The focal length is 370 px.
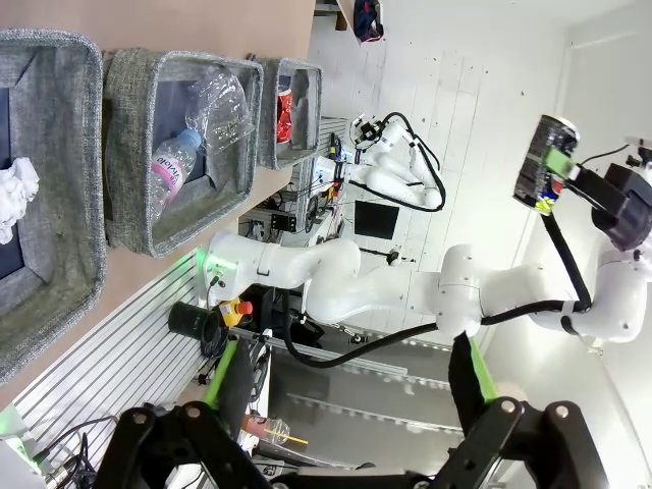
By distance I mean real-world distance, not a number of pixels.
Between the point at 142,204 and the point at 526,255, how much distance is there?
12.575 ft

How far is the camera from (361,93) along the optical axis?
3.466 metres

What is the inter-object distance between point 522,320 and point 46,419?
3.596 metres

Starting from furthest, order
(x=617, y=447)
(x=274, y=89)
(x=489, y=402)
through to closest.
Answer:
(x=617, y=447) > (x=274, y=89) > (x=489, y=402)

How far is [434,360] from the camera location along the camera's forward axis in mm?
4085

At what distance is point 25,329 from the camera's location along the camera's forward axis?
21.9 centimetres

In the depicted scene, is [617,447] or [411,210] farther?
[411,210]

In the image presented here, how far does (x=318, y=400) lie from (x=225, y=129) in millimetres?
3179

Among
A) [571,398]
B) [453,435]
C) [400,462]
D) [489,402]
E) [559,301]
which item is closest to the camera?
[489,402]

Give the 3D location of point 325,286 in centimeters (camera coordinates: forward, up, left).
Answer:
(83.2, -8.3, 1.0)

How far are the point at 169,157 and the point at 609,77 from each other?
3159 millimetres

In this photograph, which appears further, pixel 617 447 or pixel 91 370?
pixel 617 447

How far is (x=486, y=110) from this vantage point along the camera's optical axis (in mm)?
3228

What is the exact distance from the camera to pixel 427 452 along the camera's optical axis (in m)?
2.832

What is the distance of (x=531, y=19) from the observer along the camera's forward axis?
9.024 feet

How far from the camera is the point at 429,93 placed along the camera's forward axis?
10.873 feet

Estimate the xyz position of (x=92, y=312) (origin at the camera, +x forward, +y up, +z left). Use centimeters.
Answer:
(37.4, -7.4, 28.4)

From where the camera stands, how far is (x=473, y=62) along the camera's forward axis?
10.154 ft

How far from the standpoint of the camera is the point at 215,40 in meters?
0.494

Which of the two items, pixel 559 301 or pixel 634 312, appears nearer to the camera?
pixel 634 312

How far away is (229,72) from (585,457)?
0.584 m

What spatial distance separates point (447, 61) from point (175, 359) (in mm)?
3475

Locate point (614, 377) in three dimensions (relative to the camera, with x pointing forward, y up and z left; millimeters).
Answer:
(1573, -729, -1631)
